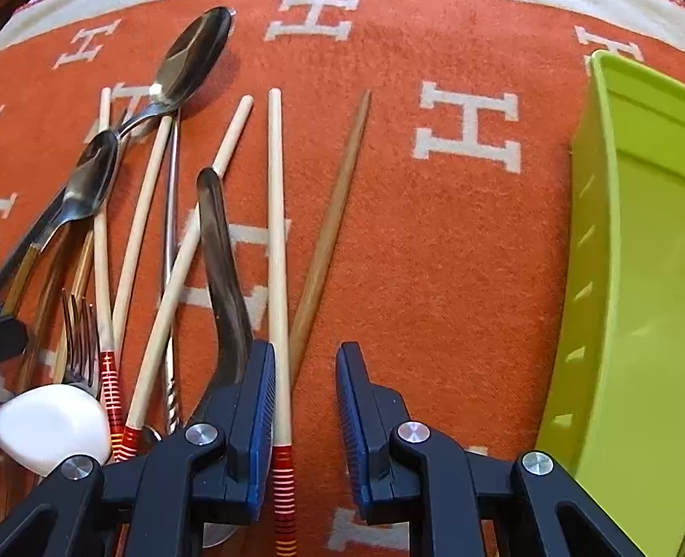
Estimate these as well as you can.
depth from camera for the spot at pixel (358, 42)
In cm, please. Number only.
18
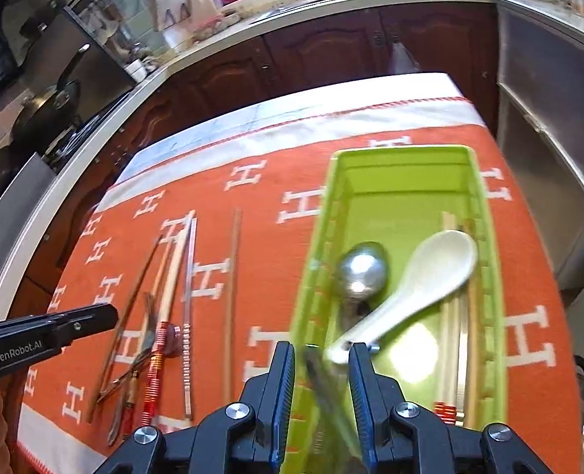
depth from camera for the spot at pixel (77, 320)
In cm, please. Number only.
16
